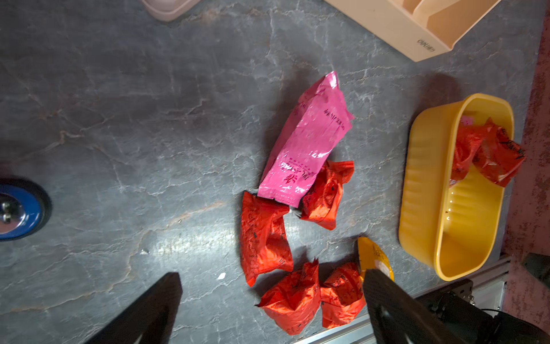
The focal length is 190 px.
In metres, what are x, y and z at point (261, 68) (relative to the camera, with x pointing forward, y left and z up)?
(0.201, 0.012, 0.100)

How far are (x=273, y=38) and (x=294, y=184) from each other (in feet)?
0.476

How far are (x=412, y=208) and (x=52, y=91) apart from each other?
0.417 metres

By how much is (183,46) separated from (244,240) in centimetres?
17.8

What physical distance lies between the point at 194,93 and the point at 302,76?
119 millimetres

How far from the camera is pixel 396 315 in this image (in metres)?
0.074

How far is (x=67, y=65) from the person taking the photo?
144mm

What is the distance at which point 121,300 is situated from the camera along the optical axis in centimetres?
17.5

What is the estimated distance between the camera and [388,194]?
0.301 m

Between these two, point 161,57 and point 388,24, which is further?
point 388,24

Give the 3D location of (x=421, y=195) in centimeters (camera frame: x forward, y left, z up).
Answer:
(27.6, -21.3, -3.3)

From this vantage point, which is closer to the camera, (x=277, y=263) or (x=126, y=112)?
(x=126, y=112)

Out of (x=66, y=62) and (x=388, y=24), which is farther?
(x=388, y=24)

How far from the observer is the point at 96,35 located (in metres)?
0.148

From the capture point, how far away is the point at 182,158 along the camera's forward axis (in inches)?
7.15

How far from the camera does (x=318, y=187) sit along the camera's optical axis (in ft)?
0.699

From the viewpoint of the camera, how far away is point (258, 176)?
0.215 metres
